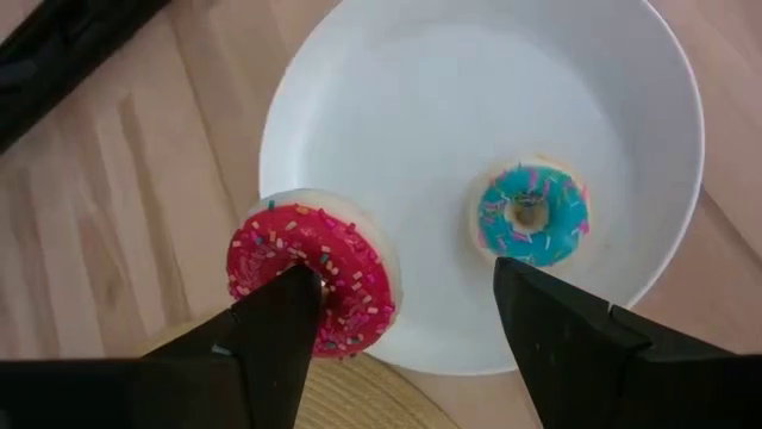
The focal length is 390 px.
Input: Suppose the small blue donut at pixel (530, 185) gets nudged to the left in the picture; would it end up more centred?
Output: Yes.
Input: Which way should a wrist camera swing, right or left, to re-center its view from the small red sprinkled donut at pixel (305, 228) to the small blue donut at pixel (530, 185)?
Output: Right.
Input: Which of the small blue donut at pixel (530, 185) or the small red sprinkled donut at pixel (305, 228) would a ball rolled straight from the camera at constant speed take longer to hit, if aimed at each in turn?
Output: The small blue donut.
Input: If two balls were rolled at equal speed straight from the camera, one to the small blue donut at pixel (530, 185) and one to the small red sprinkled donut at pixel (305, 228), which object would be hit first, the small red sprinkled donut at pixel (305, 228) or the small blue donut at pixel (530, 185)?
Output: The small red sprinkled donut.
